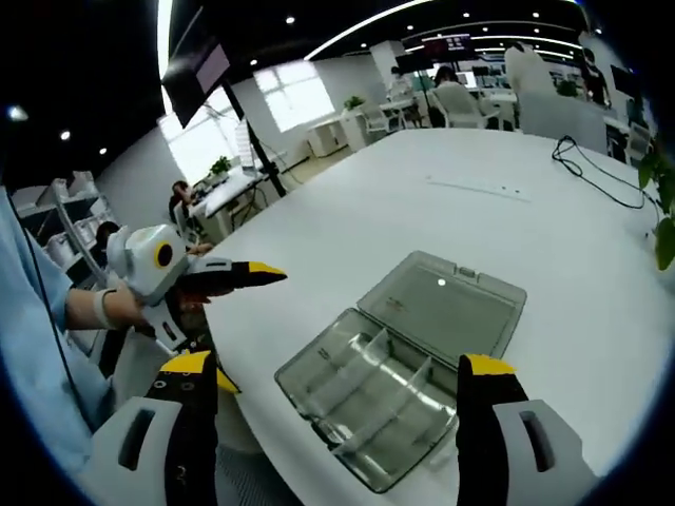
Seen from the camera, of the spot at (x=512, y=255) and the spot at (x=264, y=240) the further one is the spot at (x=264, y=240).
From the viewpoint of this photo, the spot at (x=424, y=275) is 25.6cm away.
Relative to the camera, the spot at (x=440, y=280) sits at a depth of 24.2cm.
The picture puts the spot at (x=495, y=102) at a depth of 146.0cm.
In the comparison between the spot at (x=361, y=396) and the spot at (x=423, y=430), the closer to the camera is the spot at (x=423, y=430).
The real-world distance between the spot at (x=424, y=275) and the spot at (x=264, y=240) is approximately 43.3cm.
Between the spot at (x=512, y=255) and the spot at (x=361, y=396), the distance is 27.0cm.
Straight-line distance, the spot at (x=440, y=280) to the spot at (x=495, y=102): 255.1cm.
